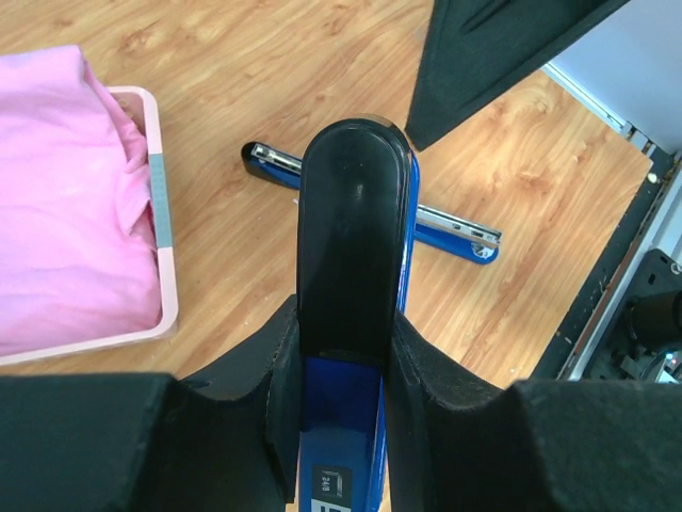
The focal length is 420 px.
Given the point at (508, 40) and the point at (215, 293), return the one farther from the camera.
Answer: The point at (215, 293) is deeper.
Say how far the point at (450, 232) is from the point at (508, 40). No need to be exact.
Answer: About 0.31m apart.
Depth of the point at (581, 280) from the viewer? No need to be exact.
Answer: The camera is 0.48m from the point at (581, 280).
